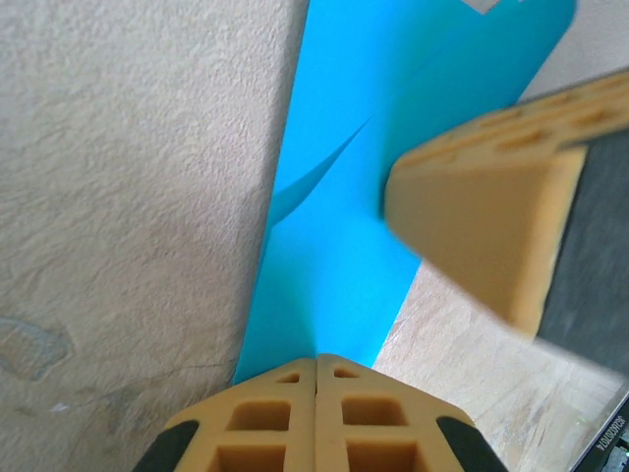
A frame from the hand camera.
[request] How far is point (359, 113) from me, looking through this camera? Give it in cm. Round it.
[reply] I'd say 8 cm.
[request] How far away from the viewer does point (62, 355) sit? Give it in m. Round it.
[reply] The depth is 0.06 m.
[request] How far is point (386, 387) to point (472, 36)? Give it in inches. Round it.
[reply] That's roughly 3 in.
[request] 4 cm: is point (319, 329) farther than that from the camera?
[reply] Yes
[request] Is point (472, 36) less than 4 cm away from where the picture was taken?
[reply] No
